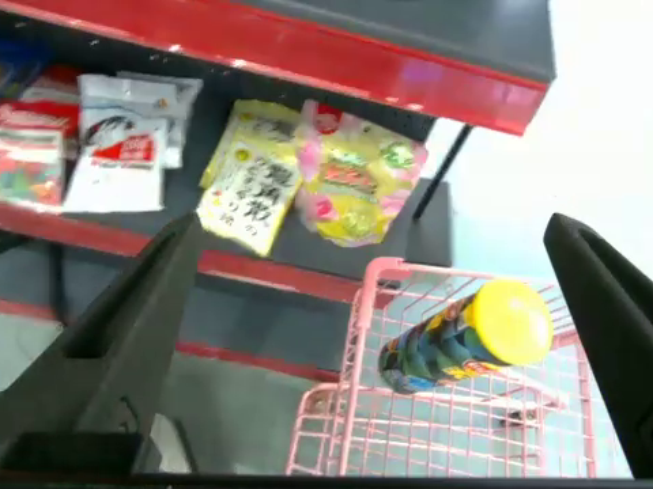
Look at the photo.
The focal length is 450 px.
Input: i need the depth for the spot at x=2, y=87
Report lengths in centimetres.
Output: 70.8 cm
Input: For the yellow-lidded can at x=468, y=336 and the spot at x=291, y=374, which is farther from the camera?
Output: The spot at x=291, y=374
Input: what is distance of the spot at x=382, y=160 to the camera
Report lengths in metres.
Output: 0.559 m
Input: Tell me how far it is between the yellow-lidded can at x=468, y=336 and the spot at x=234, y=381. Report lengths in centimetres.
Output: 80.5 cm
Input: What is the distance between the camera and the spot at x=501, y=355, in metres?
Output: 0.336 m
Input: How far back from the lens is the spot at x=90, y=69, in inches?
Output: 30.9 in
